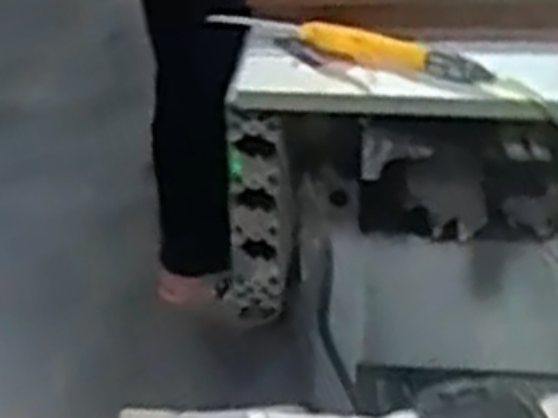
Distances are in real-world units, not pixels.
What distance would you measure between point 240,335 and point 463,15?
1.20 meters

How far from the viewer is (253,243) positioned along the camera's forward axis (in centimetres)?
132.2

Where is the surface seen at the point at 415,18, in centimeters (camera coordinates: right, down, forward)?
(14.0, -19.7, 128.7)

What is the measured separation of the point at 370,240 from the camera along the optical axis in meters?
1.65

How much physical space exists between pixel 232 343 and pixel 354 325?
75.0cm

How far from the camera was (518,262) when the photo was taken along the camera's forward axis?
1.63 meters

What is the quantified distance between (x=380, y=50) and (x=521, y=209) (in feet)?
1.49

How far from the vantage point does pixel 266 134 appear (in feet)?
4.06

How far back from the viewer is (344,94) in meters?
1.20

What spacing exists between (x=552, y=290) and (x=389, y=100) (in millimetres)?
542

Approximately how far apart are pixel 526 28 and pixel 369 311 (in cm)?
52.7

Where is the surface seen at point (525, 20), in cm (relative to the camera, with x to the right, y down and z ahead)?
(25.3, -19.5, 129.7)

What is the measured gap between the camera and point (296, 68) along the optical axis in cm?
122.7

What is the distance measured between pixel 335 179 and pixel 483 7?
0.35 m

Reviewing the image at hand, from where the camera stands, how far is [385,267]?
166.5 centimetres

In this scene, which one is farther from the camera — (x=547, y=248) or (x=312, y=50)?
(x=547, y=248)

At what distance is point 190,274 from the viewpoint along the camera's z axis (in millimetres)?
2434

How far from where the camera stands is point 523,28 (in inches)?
50.79

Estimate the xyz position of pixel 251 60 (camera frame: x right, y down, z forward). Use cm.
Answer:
(-2.8, -15.0, 124.4)
